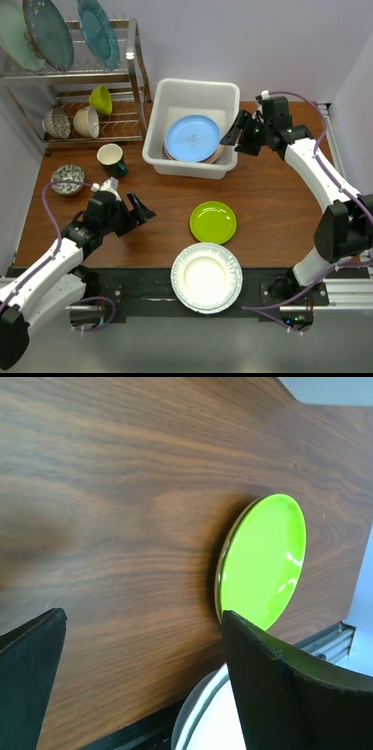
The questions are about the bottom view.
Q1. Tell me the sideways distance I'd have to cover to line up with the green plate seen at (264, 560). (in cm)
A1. 12.4 centimeters to the right

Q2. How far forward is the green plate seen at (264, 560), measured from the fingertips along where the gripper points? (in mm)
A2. approx. 146 millimeters

